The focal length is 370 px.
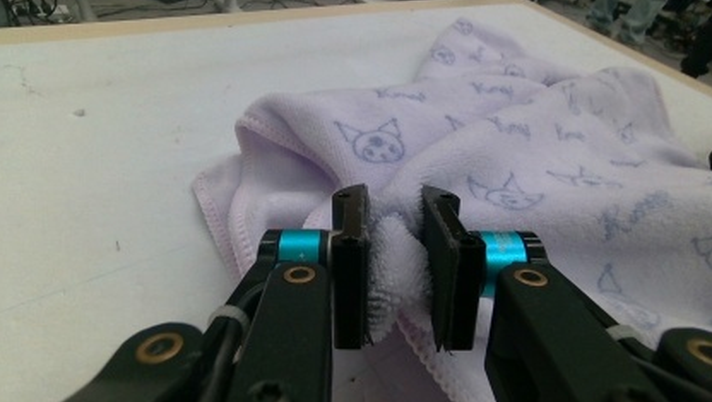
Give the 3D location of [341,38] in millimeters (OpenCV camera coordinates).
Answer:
(-13, -143, 326)

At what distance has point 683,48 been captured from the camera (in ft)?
8.893

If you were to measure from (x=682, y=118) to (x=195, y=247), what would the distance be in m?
0.408

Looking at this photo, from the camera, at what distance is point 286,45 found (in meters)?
0.301

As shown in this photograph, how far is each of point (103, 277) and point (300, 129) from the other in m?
0.096

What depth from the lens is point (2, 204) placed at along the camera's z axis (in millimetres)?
157

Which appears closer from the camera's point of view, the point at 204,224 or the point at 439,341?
the point at 439,341

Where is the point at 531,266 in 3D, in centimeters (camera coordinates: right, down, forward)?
(3.5, 1.3, 7.3)

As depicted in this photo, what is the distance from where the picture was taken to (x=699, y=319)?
0.479ft

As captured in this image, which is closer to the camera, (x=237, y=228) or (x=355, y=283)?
(x=355, y=283)

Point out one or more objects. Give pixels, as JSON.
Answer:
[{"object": "towel", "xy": [539, 156]}]

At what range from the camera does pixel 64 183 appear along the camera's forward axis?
0.558 ft

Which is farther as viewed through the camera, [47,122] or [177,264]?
[47,122]

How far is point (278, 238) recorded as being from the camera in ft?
0.269

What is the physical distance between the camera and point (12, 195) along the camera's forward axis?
0.161 meters

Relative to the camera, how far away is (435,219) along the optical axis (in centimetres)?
9.0

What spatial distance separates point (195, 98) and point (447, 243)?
0.679ft

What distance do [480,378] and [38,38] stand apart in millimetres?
333
